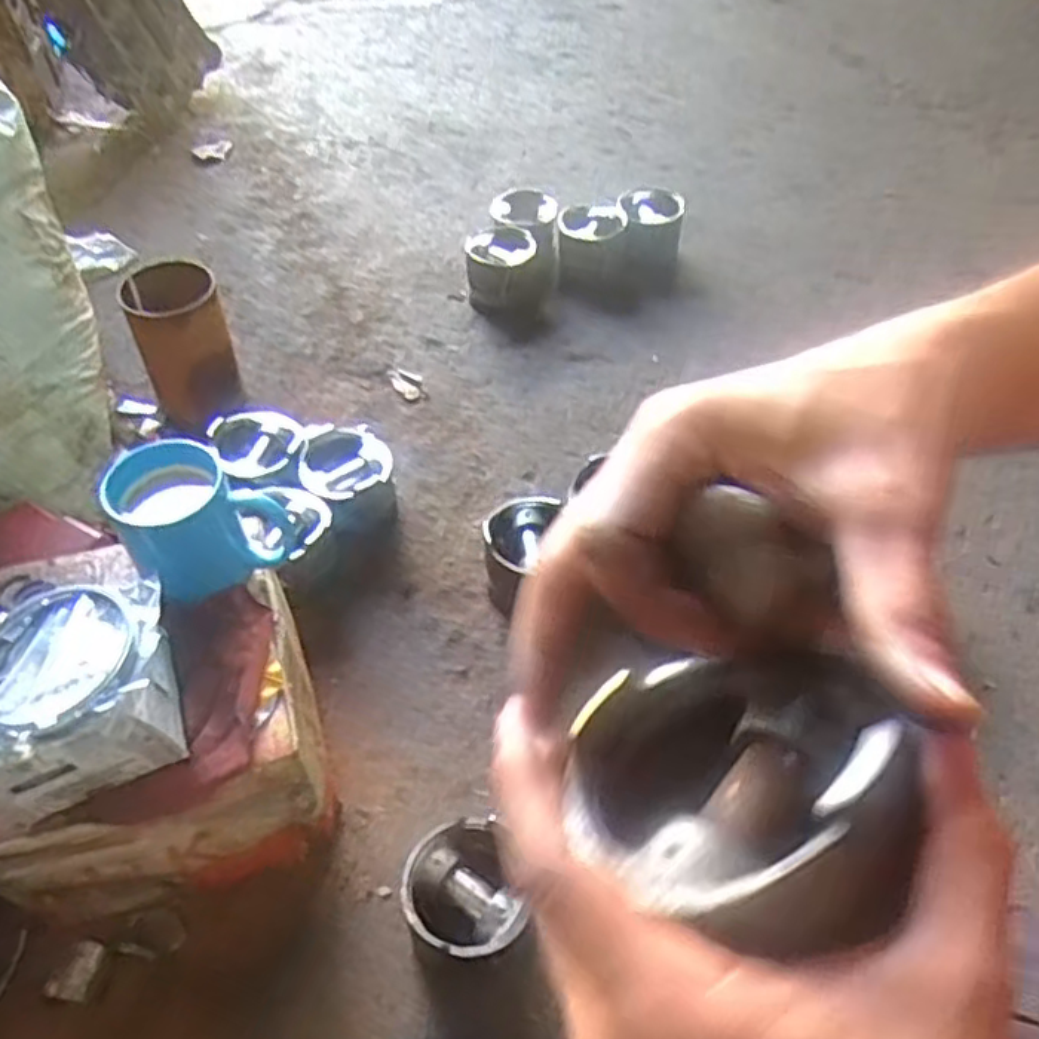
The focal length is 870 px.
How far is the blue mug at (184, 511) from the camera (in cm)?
63.2
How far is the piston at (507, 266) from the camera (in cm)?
117.6
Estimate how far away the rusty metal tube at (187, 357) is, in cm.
97.4
